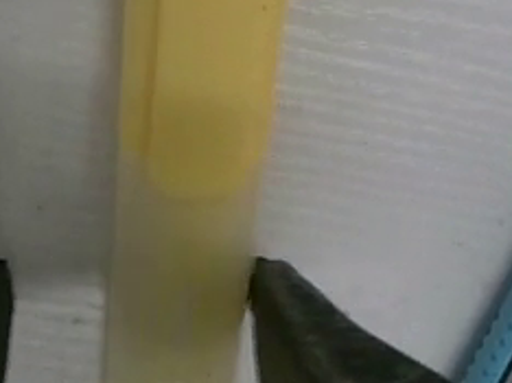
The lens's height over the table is 0.133 meters.
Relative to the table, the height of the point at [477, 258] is 0.000 meters.
